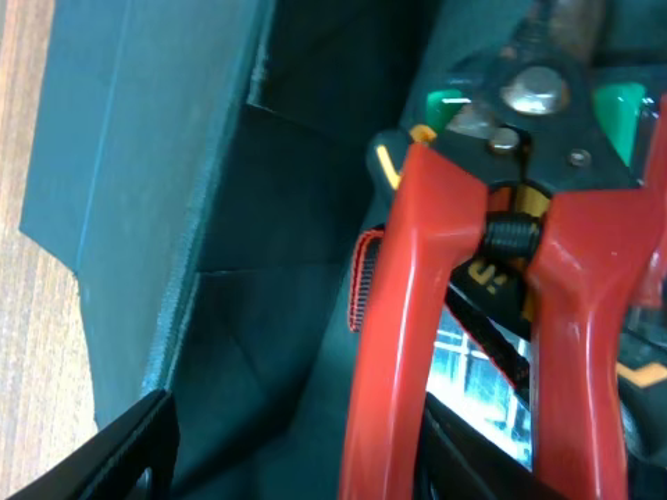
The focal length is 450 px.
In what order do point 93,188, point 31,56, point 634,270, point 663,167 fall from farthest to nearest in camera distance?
point 31,56, point 93,188, point 663,167, point 634,270

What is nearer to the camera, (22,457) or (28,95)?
(28,95)

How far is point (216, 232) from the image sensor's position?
4.20 inches

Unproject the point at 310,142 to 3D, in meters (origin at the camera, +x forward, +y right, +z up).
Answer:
(0.124, -0.007, 0.030)

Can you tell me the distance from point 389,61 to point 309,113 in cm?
4.0

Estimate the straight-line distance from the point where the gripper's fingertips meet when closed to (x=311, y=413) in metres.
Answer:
0.094

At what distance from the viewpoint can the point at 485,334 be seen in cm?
11.6

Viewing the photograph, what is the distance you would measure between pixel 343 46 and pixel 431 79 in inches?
1.88

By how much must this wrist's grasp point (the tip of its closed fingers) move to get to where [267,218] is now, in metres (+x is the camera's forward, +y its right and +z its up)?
(0.026, -0.009, 0.043)

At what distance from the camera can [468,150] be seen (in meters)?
0.094

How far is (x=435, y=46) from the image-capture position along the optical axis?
0.154m

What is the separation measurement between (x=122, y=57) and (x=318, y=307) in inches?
6.94

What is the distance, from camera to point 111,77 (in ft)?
0.785

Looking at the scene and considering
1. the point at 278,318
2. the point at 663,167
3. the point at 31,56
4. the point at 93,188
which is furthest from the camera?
the point at 31,56

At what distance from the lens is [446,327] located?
0.155m

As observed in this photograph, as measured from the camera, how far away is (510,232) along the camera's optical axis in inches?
3.40

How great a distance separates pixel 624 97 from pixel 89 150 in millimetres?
255

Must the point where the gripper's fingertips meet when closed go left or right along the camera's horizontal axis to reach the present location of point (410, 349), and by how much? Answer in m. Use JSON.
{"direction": "right", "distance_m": 0.022}

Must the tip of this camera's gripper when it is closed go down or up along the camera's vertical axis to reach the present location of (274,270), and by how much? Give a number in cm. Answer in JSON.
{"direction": "up", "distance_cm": 2.8}

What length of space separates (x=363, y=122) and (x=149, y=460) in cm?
11.0

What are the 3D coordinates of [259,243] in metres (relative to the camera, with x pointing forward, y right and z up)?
(0.122, -0.020, 0.002)

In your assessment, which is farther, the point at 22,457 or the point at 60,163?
the point at 22,457

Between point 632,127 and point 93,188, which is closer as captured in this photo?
point 632,127

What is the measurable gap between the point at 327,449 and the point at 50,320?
0.215 m

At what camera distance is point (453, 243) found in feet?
0.265

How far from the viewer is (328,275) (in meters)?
0.163

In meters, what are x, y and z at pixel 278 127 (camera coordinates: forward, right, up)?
(0.111, -0.014, 0.030)
